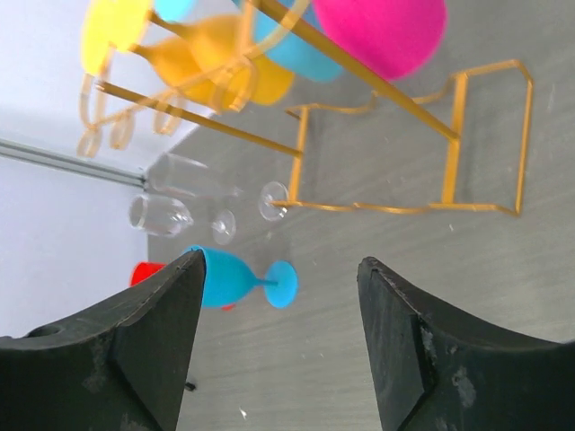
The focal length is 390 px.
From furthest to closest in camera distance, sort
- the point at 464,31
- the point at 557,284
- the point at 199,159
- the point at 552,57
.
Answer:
the point at 199,159 > the point at 464,31 > the point at 552,57 > the point at 557,284

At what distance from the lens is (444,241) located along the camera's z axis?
1.483 ft

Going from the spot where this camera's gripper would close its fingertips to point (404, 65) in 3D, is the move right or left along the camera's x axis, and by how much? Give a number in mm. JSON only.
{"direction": "right", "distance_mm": 94}

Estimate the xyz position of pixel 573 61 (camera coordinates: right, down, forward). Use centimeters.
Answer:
(28.9, -15.6, 38.9)

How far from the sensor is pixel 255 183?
71.1cm

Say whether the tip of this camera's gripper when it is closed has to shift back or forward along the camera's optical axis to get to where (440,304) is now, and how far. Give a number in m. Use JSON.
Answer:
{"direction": "back", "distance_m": 0.058}

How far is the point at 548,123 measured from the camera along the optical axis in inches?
15.60

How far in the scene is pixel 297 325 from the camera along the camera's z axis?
0.59 m

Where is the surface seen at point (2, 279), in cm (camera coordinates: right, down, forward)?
(-59.3, 13.3, 79.7)

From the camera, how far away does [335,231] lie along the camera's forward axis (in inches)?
22.24

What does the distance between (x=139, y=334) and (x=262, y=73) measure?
35.8cm

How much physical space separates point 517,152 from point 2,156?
1010 mm

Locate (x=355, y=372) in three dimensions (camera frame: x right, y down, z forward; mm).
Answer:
(89, 205, 505)

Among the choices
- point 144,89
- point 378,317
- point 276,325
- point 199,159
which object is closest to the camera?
point 378,317

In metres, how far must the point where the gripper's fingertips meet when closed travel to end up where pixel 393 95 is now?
0.23

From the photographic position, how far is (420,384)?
0.08 meters

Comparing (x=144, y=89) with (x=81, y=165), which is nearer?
(x=144, y=89)

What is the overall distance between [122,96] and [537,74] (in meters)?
0.44

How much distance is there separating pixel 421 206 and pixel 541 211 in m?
0.13

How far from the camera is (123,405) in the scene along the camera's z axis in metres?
0.08

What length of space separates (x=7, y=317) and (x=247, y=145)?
60.2 cm

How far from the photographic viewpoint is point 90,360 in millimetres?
63

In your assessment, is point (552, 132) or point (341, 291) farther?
point (341, 291)

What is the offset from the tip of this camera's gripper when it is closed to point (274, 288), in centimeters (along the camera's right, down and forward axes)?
(-1.8, 10.1, 48.1)

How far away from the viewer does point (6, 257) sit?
0.82 metres

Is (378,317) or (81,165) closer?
(378,317)
